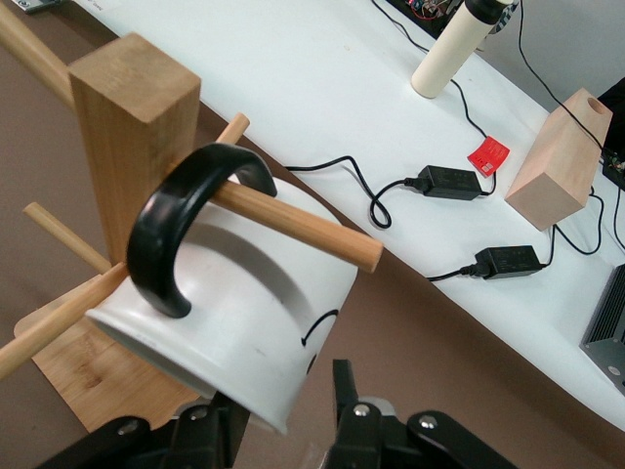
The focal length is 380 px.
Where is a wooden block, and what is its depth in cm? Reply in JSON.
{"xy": [561, 161], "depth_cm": 68.6}
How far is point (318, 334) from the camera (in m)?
0.157
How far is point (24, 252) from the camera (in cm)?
37.4
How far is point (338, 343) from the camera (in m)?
0.454
